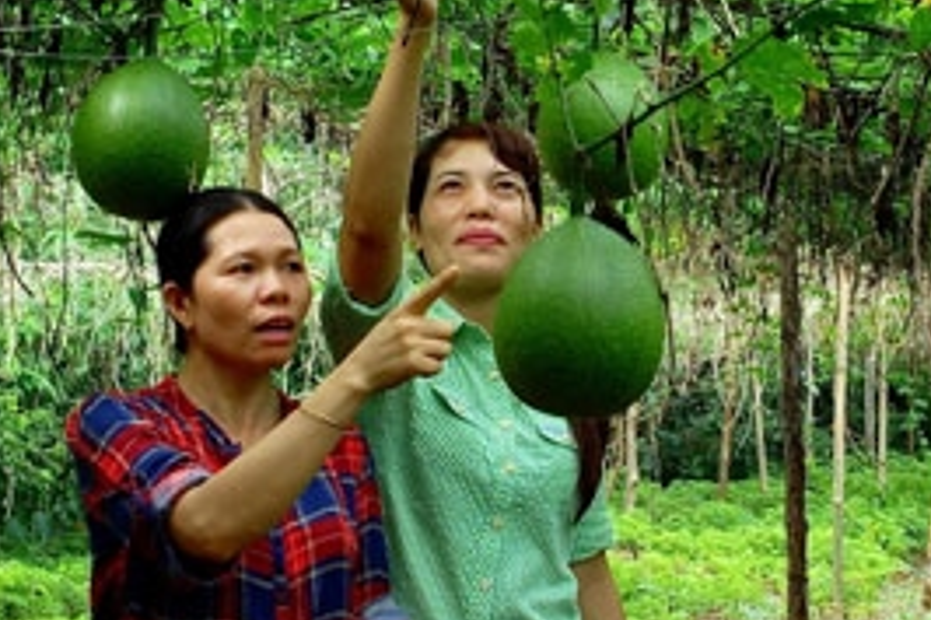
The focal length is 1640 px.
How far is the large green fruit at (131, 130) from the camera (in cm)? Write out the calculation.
Edges: (139, 60), (139, 222)
Physical size ≈ 24.2 cm
Size in pixels = 222 − 60 = 162 px
Distance = focal length × physical size / size in pixels = 1640 × 24.2 / 162 = 245.0 cm
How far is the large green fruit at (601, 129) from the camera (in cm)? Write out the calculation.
Edges: (602, 54), (602, 200)
Physical size ≈ 16.8 cm
Size in pixels = 200 − 54 = 146 px
Distance = focal length × physical size / size in pixels = 1640 × 16.8 / 146 = 188.7 cm
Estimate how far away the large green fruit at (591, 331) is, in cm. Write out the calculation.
Edges: (579, 215), (579, 421)
Physical size ≈ 17.7 cm
Size in pixels = 421 − 215 = 206 px
Distance = focal length × physical size / size in pixels = 1640 × 17.7 / 206 = 140.9 cm
